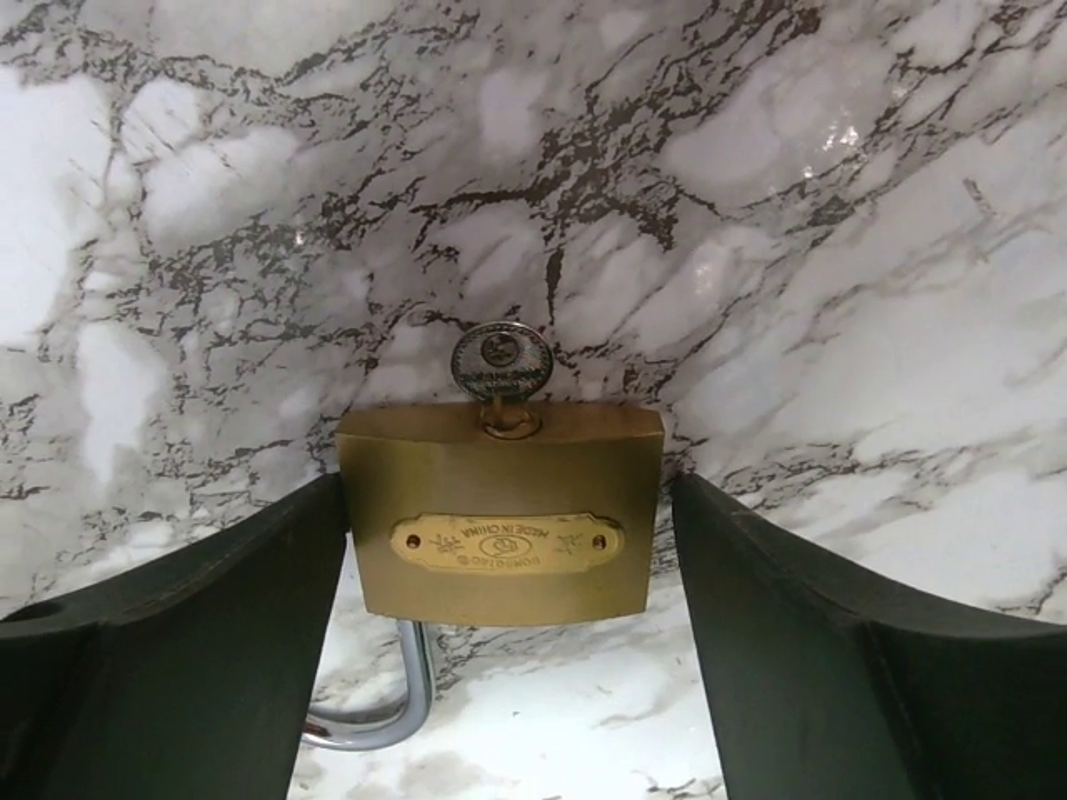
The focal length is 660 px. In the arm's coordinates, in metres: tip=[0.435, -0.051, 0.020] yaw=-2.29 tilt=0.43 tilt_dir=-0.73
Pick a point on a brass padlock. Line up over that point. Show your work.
Brass padlock: at (502, 509)
Going straight down, the gripper lands at: (510, 490)
Offset right in the image ~ 0.000 m
Offset up in the image ~ 0.005 m (as if seen from straight overhead; perspective puts the point's pixel below the landing spot)
Image right, in the arm's axes = (cos(yaw), sin(yaw)) = (cos(-2.29), sin(-2.29)) = (-0.659, -0.752)
Image up, in the arm's axes = (-sin(yaw), cos(yaw)) = (0.752, -0.659)
Move = offset right * image right + offset up * image up = 0.000 * (-0.659, -0.752) + 0.005 * (0.752, -0.659) = (0.004, -0.003) m
Target = tip + move = (0.435, -0.051) + (0.004, -0.003) = (0.439, -0.054) m
Length of the move = sqrt(0.004**2 + (-0.003)**2) = 0.005 m
Lined up before the move (within 0.02 m)? 0.005 < 0.02, so yes
